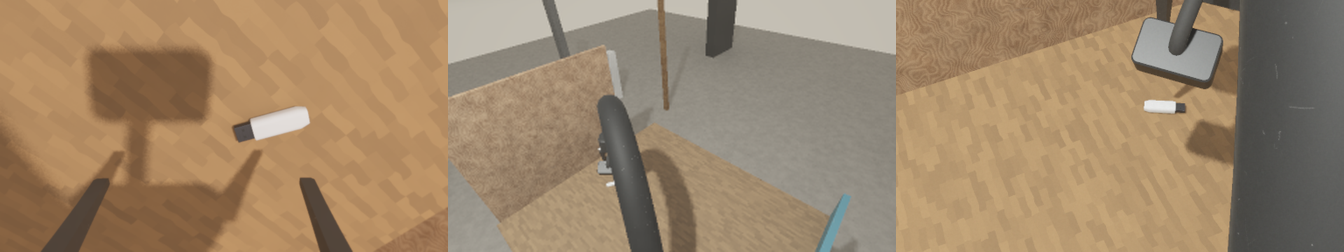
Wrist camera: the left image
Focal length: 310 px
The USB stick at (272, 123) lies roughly 0.076 m from the fingertips.
